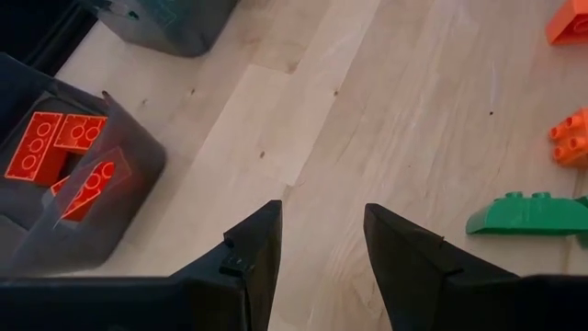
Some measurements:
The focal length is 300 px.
The horizontal direction the small green block at (542, 215) must move in the image to reach the orange block at (38, 160) is left.
The small green block at (542, 215) is the target; the vertical direction the orange block at (38, 160) needs to travel in the image is down.
